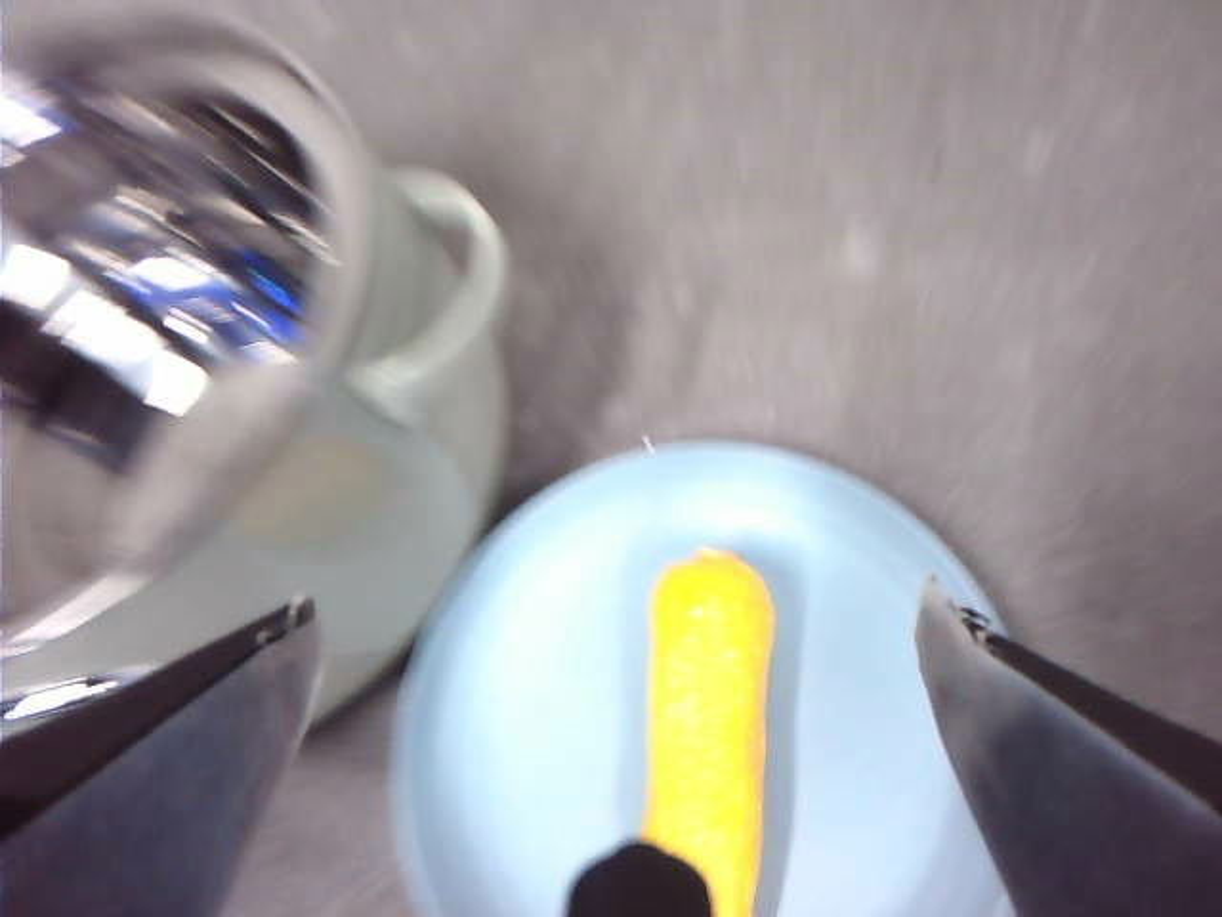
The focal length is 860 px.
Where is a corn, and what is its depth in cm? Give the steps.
Position in the image: (711, 709)
Edge pixels: (698, 871), (716, 552)
Span in pixels = sqrt((716 - 698)^2 + (871 - 552)^2) = 320 px
True span: about 9.4 cm
Distance from the camera = focal length * true span / span in pixels = 860 * 9.4 / 320 = 25.3 cm
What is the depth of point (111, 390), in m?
0.343
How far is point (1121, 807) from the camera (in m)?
0.082
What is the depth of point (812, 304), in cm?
35.9
